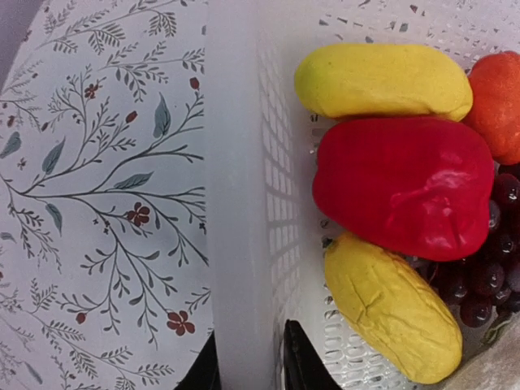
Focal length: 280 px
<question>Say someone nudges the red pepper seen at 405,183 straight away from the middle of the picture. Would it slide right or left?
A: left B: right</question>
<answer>B</answer>
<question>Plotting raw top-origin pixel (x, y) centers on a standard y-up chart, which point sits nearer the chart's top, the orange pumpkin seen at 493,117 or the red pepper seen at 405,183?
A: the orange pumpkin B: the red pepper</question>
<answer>B</answer>
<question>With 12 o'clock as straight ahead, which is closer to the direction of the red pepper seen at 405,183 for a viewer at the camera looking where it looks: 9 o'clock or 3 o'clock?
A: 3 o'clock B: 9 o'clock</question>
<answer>A</answer>
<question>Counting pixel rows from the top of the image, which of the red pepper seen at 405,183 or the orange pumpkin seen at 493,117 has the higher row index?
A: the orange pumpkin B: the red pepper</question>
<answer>B</answer>
